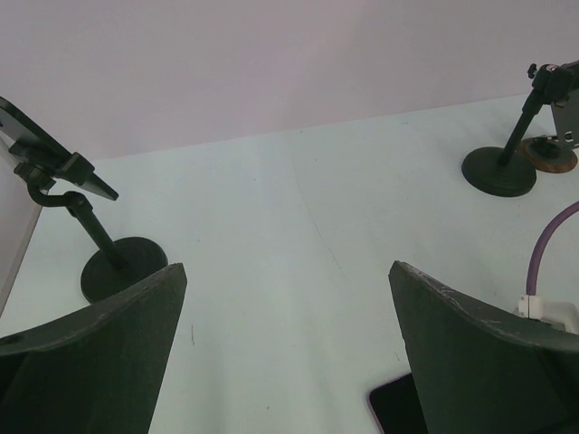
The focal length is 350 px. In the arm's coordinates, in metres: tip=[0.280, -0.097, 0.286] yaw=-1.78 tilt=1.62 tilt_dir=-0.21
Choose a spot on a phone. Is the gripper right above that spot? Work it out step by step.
Phone: at (394, 402)
Spot straight below the gripper: (304, 421)
Error right in the picture ≈ 0.093 m
Error up in the picture ≈ 0.015 m
Picture right, in the arm's axes = (cos(yaw), sin(yaw)) = (cos(-1.78), sin(-1.78)) = (-0.208, -0.978)
Picture up, in the arm's axes = (-sin(yaw), cos(yaw)) = (0.978, -0.208)
Move = error right × picture right + error up × picture up = 0.093 × (-0.208, -0.978) + 0.015 × (0.978, -0.208) = (-0.005, -0.094) m
New position = tip + move = (0.280, -0.097) + (-0.005, -0.094) = (0.275, -0.191) m
Length of the move = √((-0.005)² + (-0.094)²) = 0.094 m
Lined up (within 0.02 m)? 0.094 ≥ 0.02, so no
